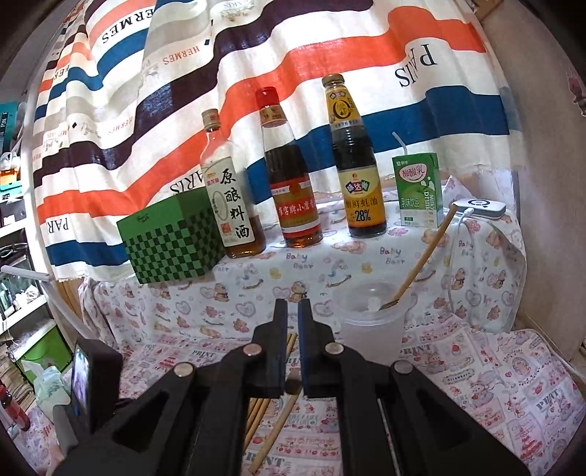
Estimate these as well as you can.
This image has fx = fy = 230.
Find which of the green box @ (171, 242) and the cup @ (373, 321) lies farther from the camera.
green box
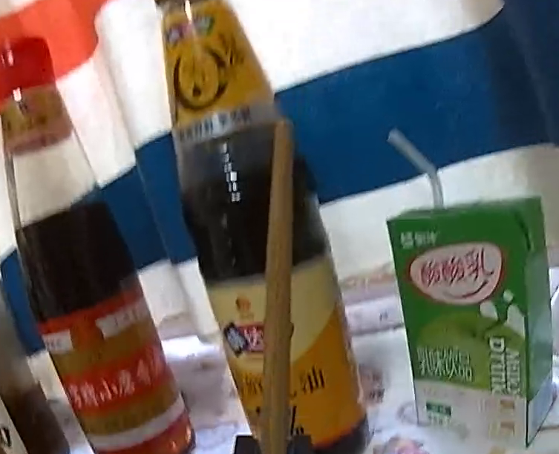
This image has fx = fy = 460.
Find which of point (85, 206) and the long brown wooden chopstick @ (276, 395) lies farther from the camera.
point (85, 206)
